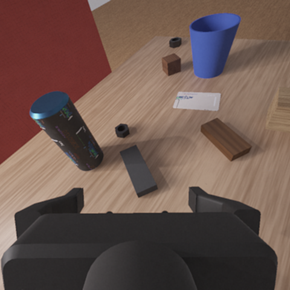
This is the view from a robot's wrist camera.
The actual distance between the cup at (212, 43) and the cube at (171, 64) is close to 10 cm.
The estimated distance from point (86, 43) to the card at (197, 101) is 64 cm.
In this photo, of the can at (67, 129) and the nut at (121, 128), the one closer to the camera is the can.
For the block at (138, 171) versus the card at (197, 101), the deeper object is the card.
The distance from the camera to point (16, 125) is 61 cm.
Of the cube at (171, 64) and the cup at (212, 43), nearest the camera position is the cup.
